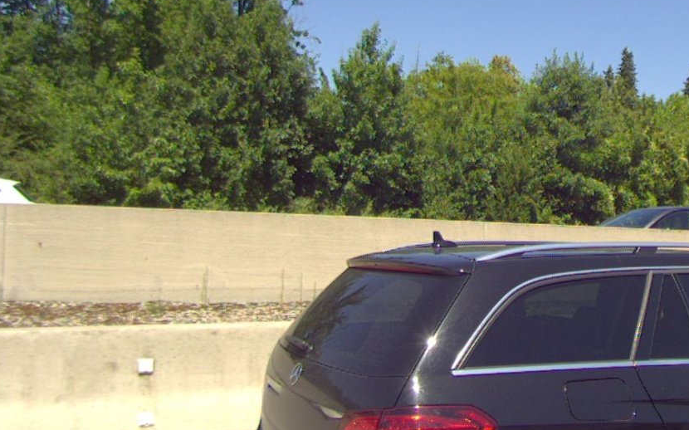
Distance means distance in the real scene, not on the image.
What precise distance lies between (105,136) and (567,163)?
19.7 meters

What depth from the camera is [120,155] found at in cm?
2973

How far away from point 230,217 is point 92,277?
1407 mm

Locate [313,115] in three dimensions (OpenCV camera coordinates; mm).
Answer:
(-1085, -3684, 32754)

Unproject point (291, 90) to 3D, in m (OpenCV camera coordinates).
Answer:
(-1.90, -4.64, 32.75)

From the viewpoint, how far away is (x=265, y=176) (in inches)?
1268

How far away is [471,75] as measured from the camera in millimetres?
56793

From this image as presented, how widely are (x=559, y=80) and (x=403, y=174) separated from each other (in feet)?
30.6

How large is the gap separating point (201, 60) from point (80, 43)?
1428 inches

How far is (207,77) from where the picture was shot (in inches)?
1283

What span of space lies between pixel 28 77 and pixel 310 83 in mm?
10152

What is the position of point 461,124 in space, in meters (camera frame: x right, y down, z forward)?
(5.09, -3.78, 35.25)

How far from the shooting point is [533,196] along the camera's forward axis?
1378 inches

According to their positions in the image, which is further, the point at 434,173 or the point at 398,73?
the point at 398,73

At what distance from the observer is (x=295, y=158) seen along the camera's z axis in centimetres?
3305

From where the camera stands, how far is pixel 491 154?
3488 centimetres

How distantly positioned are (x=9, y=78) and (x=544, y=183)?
69.1 feet

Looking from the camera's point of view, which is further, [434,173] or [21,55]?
[434,173]

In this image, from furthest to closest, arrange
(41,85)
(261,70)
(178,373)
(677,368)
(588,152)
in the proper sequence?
(588,152), (41,85), (261,70), (677,368), (178,373)

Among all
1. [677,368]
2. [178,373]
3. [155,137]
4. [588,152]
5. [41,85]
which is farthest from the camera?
[588,152]

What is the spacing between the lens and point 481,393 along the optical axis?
2675 mm

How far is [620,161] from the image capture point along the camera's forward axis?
3611cm

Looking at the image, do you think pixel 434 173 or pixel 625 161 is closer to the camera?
pixel 434 173
